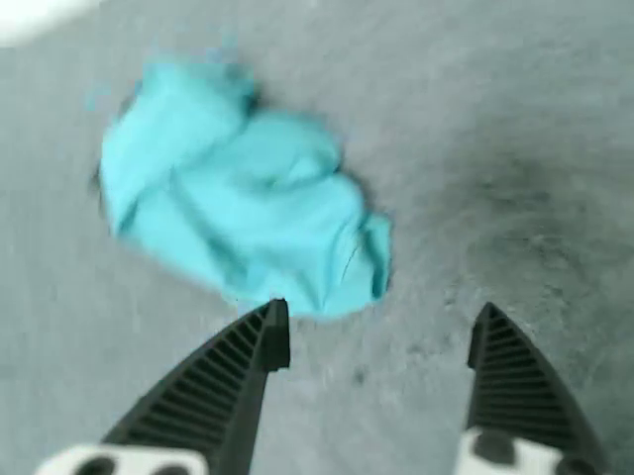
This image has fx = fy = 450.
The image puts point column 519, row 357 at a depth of 10.4 centimeters.
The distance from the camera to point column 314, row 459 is 29.3 centimeters.
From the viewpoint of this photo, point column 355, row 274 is 27.9 centimeters away.
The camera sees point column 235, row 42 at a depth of 37.6 centimeters.
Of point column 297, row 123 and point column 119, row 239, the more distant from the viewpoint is point column 119, row 239.
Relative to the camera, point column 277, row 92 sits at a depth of 35.5 centimeters.
